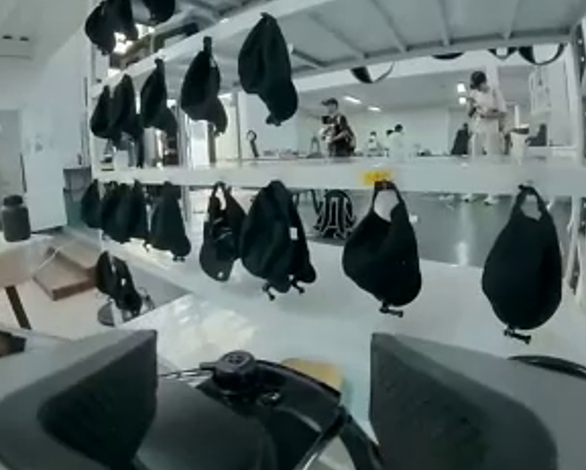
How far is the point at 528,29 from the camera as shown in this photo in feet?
2.37

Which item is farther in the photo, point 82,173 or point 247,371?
point 82,173

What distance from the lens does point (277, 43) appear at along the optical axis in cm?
59.8

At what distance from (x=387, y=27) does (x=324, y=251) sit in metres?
0.89

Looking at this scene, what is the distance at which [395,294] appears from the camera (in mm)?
626

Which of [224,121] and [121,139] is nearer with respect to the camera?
[224,121]

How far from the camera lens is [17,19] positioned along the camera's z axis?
2107mm

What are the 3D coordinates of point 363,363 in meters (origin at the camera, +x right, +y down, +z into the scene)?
(0.145, 0.263, 0.617)

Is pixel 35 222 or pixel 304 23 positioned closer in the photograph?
pixel 304 23

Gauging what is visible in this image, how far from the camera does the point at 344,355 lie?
654 mm

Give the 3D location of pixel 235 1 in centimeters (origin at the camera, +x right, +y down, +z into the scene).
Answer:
(-27.2, -116.5, 124.7)

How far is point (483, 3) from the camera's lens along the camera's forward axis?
57.6cm

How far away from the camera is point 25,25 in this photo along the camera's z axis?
2.27 metres

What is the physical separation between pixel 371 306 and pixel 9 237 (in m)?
1.58

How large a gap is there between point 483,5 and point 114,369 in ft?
3.16

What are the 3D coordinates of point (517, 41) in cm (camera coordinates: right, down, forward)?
(77.7, -61.3, 79.3)

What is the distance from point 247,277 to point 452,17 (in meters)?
1.04

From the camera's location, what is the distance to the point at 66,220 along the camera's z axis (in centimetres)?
368.1

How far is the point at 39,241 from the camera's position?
3.922 feet

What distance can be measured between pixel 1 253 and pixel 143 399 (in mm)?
1483

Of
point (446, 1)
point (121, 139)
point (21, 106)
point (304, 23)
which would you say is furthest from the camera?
point (21, 106)

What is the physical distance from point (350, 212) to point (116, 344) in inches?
107.11

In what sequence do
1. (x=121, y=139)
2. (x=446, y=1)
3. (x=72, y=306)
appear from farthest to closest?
(x=72, y=306) → (x=121, y=139) → (x=446, y=1)
